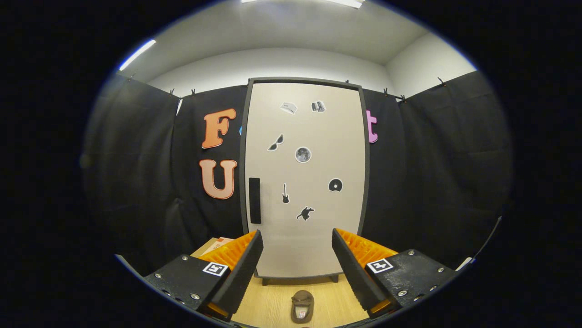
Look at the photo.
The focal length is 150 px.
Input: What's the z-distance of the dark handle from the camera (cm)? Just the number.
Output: 29.5
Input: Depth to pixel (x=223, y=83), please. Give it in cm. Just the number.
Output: 100.8
